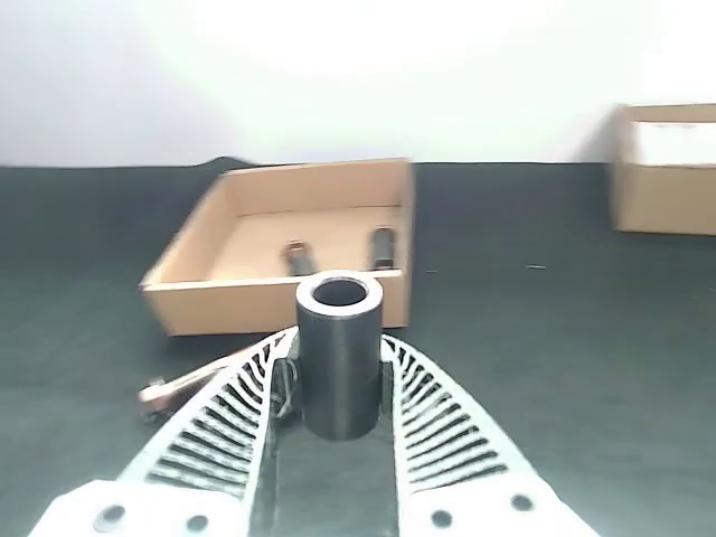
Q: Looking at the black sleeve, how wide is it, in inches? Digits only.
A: 0.8
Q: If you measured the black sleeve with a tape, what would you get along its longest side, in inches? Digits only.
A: 1.7
